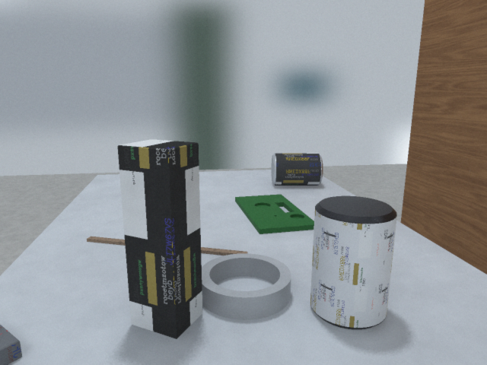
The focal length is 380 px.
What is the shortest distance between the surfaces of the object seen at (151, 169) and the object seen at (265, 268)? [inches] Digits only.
0.3
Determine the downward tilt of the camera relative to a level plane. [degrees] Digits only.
14
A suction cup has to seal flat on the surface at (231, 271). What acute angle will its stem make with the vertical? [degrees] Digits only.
90
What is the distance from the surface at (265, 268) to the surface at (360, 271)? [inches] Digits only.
5.2
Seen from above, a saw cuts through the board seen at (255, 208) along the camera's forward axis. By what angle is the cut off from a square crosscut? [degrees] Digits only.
77
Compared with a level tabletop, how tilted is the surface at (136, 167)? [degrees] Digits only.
90
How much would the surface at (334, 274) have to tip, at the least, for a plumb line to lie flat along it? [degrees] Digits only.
0
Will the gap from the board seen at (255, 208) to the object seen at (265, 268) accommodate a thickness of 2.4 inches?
Yes
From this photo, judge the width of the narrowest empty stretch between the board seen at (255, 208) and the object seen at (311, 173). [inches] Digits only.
3.1
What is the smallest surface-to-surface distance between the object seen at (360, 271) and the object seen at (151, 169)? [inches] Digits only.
4.3
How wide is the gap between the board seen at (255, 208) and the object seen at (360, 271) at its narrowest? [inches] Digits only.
7.1
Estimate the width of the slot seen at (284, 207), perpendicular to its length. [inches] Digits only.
0.7
